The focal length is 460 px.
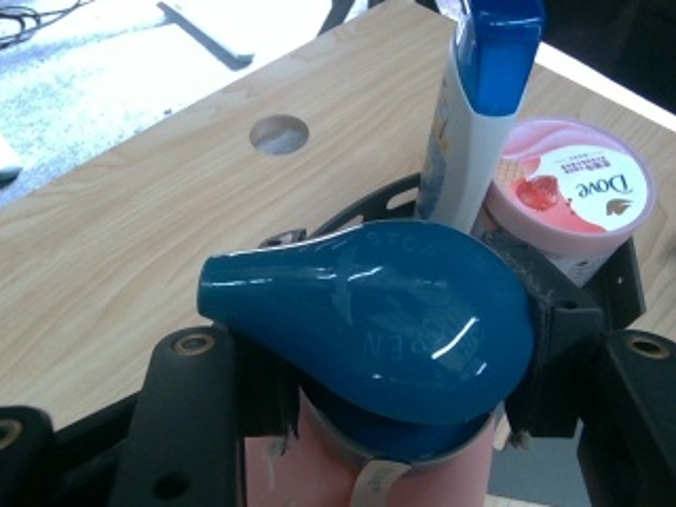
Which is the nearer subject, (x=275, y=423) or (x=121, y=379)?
(x=275, y=423)

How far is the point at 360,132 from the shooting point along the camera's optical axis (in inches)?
15.32

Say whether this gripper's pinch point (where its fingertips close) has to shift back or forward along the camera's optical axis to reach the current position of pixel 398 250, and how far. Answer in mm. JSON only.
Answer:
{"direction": "back", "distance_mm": 35}

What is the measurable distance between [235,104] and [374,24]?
0.606 feet

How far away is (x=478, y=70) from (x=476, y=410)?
0.163 m

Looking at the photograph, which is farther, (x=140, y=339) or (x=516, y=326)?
(x=140, y=339)

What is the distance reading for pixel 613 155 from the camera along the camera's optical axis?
271mm

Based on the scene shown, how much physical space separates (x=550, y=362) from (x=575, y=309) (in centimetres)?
1.0

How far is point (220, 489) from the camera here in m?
0.048

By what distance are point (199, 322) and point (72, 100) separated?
1.372 m

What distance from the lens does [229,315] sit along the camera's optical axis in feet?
0.254

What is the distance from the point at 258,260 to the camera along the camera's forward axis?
79 mm

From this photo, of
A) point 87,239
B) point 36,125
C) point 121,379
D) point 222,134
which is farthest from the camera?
point 36,125

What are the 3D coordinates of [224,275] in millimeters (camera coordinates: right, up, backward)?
(-19, -4, -78)

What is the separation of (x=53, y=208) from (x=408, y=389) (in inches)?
14.11

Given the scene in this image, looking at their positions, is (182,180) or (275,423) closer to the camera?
(275,423)

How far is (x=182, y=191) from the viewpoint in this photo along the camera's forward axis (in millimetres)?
354

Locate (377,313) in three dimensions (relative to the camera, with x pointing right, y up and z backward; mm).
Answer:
(6, -10, -73)

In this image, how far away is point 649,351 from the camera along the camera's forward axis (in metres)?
0.069

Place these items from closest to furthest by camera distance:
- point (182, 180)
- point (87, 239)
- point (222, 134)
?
point (87, 239)
point (182, 180)
point (222, 134)

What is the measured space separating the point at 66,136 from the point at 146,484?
1.469 meters

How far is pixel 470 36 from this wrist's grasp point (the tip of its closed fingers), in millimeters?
133

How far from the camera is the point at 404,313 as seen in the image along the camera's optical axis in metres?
0.073

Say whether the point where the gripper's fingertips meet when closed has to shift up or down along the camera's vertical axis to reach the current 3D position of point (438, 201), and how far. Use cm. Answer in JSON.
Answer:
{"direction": "up", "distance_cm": 3.7}

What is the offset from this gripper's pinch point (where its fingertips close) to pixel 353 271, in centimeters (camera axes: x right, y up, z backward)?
(-1.0, 0.5, 3.7)

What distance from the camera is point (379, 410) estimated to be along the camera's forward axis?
0.236ft

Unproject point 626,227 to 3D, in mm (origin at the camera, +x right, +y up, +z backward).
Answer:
(156, 14, -243)
